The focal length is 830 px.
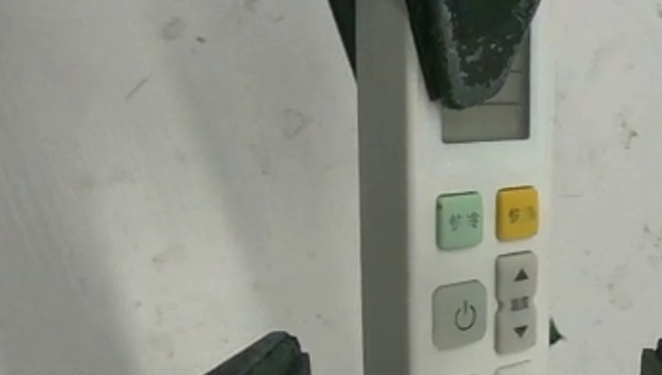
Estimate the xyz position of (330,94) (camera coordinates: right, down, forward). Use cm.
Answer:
(0.1, -4.0, 37.5)

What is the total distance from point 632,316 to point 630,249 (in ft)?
0.12

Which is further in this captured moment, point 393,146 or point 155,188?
point 155,188

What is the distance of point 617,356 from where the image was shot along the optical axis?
0.42 metres

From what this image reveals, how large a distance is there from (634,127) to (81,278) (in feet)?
1.01

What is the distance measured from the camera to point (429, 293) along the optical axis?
0.15 meters

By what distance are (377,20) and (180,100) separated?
0.20m

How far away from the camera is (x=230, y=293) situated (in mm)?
332

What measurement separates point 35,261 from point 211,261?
6.1 cm

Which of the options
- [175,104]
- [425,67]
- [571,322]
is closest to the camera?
[425,67]

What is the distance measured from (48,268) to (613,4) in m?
0.34

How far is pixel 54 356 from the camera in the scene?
0.983ft

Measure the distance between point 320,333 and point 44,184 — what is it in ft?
0.38

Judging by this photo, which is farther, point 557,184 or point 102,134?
point 557,184

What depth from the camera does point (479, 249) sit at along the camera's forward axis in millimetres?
154

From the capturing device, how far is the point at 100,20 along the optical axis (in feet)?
1.10

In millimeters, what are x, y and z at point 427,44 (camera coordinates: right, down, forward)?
(17, -24, 142)

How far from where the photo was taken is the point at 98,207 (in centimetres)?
31.9

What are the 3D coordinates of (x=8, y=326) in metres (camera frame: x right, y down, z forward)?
(-0.104, 0.047, 0.296)

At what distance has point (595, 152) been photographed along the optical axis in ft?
1.45

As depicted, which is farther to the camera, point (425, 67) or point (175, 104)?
point (175, 104)

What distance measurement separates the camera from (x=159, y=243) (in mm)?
325

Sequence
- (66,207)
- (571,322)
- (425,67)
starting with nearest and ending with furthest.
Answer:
(425,67), (66,207), (571,322)
